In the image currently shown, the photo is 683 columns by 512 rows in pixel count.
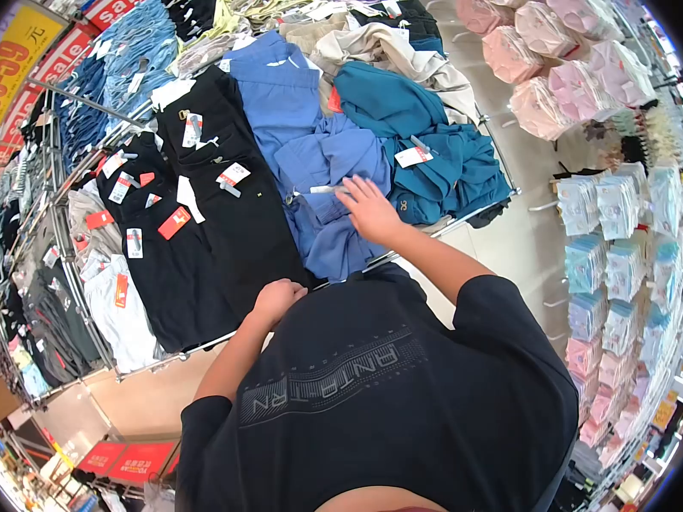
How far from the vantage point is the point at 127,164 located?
1.724 feet

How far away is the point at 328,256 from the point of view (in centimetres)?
65.7

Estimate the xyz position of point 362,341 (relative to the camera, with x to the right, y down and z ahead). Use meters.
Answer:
(0.024, 0.096, 0.283)

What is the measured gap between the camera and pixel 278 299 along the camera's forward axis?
20.73 inches

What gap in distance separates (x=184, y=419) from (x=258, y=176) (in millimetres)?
559

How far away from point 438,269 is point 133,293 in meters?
0.829

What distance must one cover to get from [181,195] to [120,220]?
226mm

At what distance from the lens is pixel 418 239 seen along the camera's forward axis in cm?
47.7

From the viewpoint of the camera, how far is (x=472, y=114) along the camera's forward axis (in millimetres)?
595

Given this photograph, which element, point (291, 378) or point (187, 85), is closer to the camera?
point (291, 378)

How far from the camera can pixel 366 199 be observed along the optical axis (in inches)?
21.31

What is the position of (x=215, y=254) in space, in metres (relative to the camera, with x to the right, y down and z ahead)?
(-0.334, -0.004, 0.642)

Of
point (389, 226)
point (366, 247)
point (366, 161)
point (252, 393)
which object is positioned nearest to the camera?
point (252, 393)

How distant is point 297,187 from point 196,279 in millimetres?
372

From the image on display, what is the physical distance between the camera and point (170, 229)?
625 millimetres

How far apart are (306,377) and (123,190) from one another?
716 millimetres

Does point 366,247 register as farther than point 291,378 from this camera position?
Yes

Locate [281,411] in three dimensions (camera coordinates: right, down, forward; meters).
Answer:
(-0.057, 0.152, 0.219)

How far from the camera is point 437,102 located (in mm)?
545

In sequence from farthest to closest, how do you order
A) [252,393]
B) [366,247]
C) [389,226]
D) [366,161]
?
[366,247] → [366,161] → [389,226] → [252,393]

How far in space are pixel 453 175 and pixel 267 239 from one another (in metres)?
0.487

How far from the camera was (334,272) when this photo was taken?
2.181 feet

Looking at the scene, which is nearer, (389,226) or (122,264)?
(389,226)
